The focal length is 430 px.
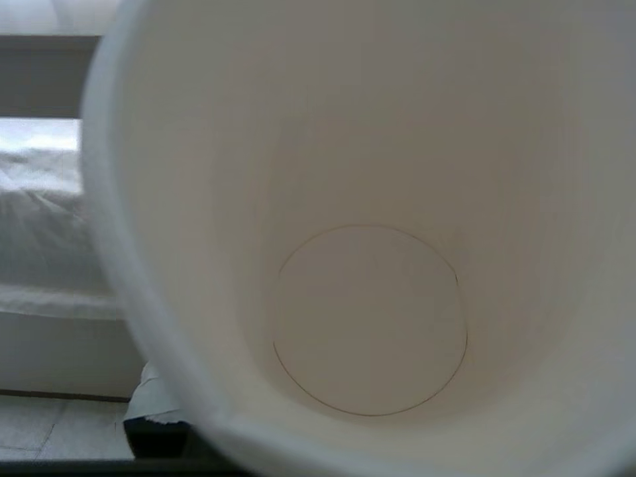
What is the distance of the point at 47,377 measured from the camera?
1049 mm

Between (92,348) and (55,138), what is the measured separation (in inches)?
17.64

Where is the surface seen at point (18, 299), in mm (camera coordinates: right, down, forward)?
(-585, 120, 846)

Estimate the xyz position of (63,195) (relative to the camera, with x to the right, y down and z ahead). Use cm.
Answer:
(-47.7, -8.0, 81.4)

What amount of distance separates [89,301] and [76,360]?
24.0 cm

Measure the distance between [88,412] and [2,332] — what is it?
12.28 inches

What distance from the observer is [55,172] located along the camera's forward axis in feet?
2.76

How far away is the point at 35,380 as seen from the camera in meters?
1.07

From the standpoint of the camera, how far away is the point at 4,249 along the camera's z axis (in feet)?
2.83

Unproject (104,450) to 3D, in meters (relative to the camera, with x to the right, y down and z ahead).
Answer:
(-0.507, 0.502, 1.023)

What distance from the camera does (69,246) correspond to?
32.83 inches

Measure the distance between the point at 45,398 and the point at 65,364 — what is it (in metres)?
0.23

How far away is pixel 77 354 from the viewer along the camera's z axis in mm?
959

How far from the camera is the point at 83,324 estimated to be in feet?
2.86

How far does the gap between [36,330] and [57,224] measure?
255mm

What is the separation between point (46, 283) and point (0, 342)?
236 mm

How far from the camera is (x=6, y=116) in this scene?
56.6 centimetres

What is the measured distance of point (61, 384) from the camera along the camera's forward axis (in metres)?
1.07
